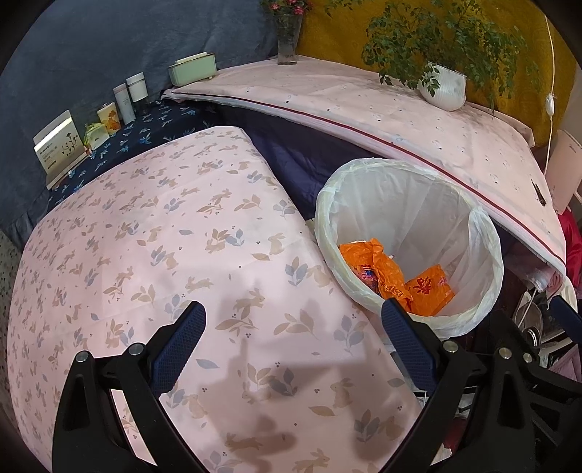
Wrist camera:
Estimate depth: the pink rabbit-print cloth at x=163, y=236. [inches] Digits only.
9.7

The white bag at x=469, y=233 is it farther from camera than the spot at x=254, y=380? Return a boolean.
true

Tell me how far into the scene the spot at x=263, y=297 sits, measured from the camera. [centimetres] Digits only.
19.8

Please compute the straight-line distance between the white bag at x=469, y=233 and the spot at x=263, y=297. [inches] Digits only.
11.3

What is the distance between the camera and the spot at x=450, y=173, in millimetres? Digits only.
273

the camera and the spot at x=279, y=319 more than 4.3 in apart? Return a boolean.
true

